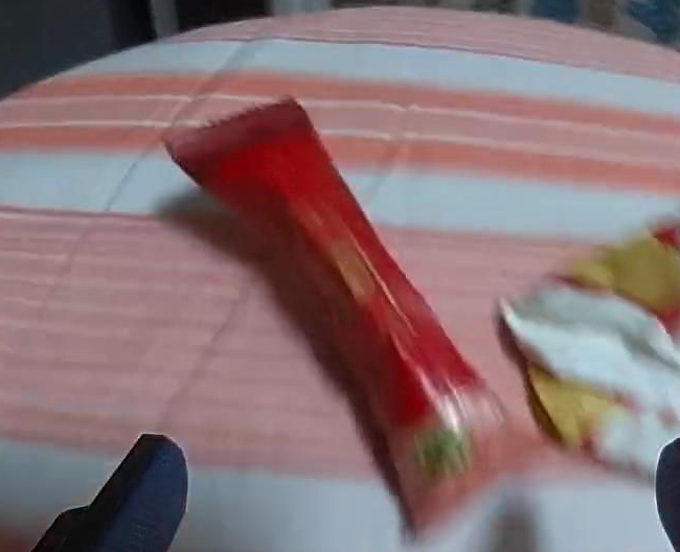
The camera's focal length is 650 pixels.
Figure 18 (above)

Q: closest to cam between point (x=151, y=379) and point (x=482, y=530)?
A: Point (x=482, y=530).
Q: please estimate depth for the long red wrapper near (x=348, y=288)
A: 15.3 centimeters.
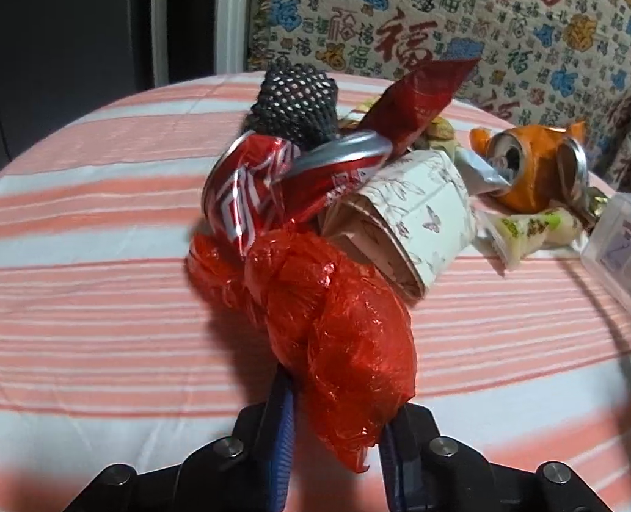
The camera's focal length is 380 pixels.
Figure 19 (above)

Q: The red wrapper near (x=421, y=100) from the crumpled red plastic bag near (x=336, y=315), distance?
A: 12.4 centimeters.
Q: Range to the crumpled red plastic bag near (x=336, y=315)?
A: 10.3 centimeters.
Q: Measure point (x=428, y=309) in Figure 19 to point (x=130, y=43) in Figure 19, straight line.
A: 69.7 centimeters.
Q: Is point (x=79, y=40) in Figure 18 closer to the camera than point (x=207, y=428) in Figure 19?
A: No.
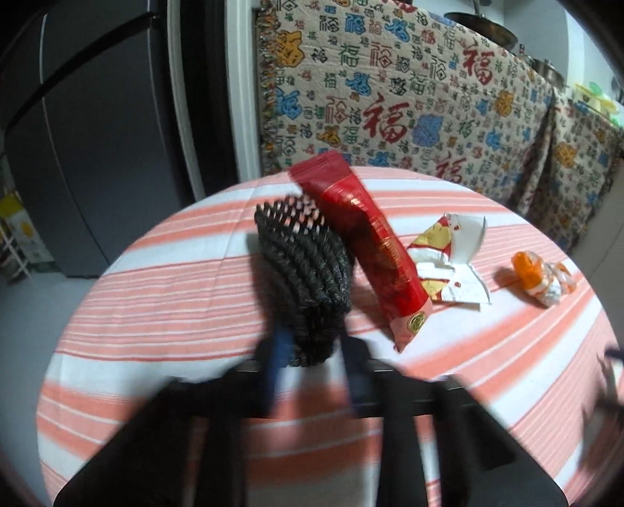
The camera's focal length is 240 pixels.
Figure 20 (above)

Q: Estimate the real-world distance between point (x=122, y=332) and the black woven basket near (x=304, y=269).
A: 14.4 centimeters.
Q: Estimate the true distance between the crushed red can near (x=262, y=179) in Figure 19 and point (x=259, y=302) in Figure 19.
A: 6.7 centimeters.
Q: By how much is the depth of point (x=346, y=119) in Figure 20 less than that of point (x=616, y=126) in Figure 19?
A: 22.2 centimeters.
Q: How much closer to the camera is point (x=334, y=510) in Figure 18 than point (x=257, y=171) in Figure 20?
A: 42.2 centimeters.
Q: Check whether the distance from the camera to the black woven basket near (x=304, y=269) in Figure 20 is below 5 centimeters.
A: No.
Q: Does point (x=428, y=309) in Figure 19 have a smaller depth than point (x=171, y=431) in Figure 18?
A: No.
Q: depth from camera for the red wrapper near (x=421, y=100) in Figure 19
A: 17.0 centimeters.
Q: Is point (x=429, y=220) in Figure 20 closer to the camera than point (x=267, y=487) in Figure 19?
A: No.
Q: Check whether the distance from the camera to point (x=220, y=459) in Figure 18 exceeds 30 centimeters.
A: No.
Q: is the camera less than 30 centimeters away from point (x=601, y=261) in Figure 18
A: Yes.
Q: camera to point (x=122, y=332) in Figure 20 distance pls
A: 13.2 centimeters.
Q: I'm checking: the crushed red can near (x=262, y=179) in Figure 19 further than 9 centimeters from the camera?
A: Yes.
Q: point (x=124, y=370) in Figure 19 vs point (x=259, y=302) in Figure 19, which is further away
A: Point (x=124, y=370) in Figure 19.
